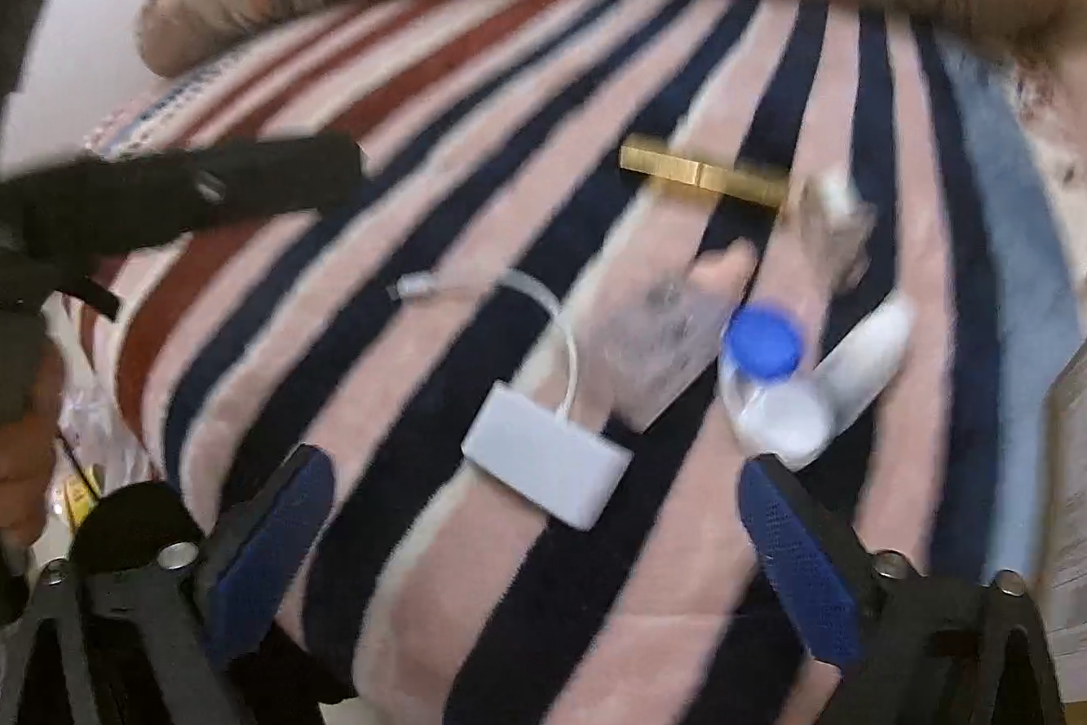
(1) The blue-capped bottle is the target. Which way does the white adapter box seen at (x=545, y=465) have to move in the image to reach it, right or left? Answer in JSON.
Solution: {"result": "right"}
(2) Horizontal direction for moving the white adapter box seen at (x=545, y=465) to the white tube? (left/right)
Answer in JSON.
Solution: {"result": "right"}
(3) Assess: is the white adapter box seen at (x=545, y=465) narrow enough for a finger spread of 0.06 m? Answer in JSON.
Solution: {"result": true}
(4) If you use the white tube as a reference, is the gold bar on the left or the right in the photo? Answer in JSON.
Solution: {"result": "left"}
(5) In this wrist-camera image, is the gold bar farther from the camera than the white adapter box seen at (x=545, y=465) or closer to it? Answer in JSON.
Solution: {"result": "farther"}
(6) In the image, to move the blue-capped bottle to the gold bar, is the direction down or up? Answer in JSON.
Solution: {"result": "up"}
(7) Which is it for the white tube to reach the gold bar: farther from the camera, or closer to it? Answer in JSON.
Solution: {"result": "farther"}
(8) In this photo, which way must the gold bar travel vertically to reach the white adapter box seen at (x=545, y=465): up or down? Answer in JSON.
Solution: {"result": "down"}
